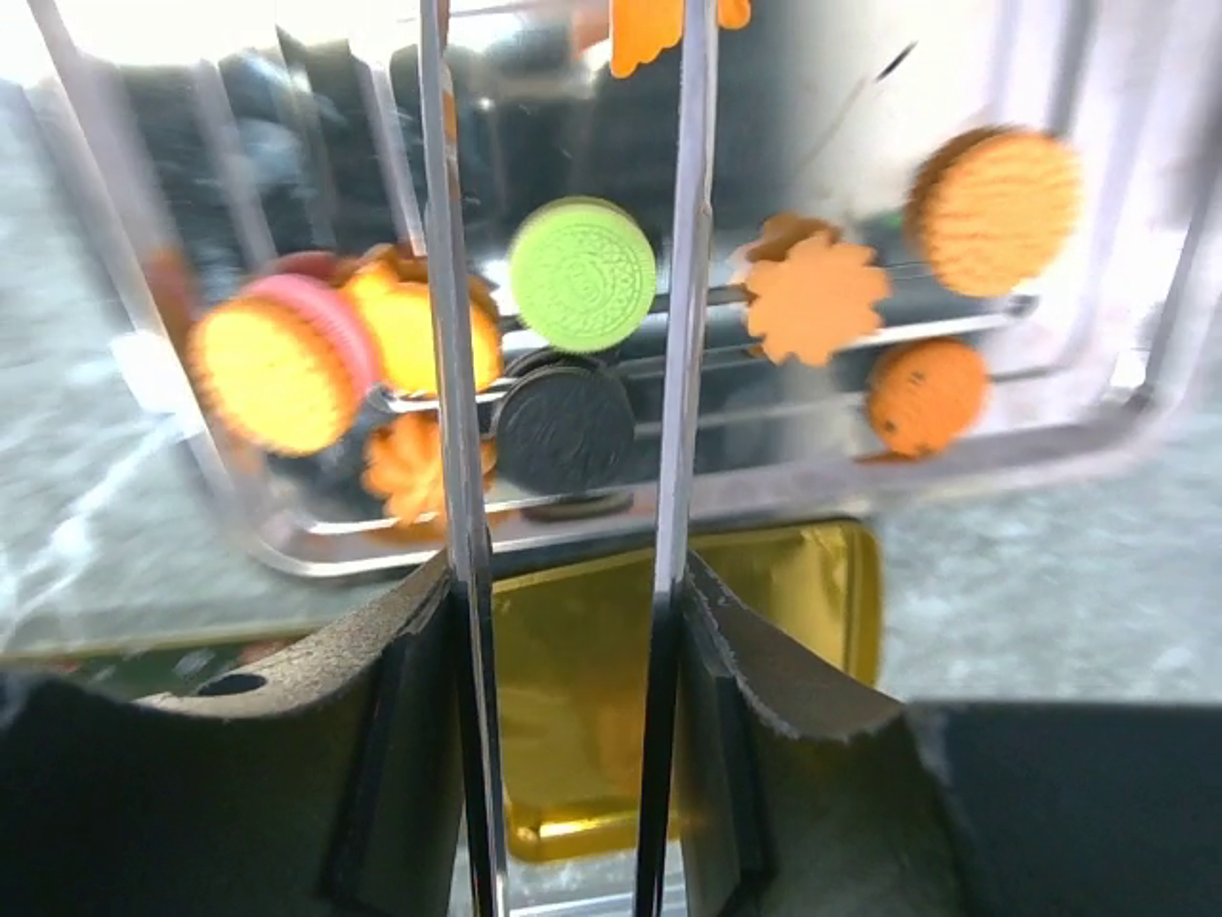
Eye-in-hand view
At what distance from the camera does the flower-shaped orange cookie near (812, 306) appear? (Unit: cm) Return JSON. -> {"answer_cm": 22.9}
What's the minimum gripper opening that fits around the flower-shaped orange cookie near (812, 306)? (Unit: cm) Return JSON. -> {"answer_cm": 4.2}
